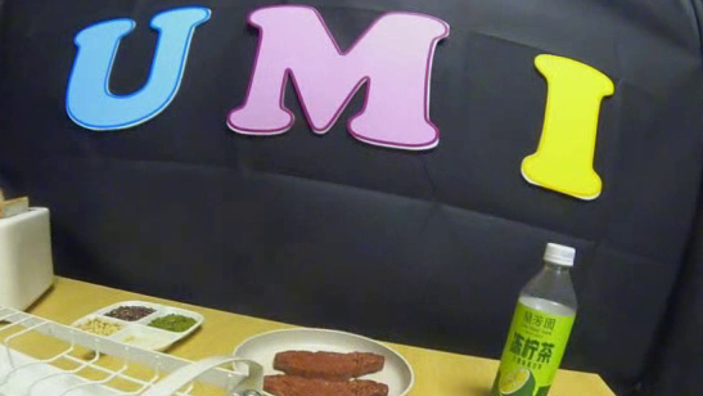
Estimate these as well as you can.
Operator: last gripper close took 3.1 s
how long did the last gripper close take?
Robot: The last gripper close took 3.1 s.
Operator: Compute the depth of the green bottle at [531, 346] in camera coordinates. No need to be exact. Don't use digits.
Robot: thirty-five centimetres
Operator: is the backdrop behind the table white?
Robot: No, it's black
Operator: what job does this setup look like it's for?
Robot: Probably handling food or tabletop items
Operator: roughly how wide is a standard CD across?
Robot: About 12 cm
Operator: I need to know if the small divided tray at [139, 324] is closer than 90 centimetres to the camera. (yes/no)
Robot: yes
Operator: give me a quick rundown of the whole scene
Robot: A light wooden table stands in front of a black backdrop with big colourful cut-out letters on it. On the table are a white wire basket, a divided dish of small grains or beans, a plate with two reddish-brown elongated items, and a drink bottle with a green label. Part of a white box-shaped object shows at the left edge.
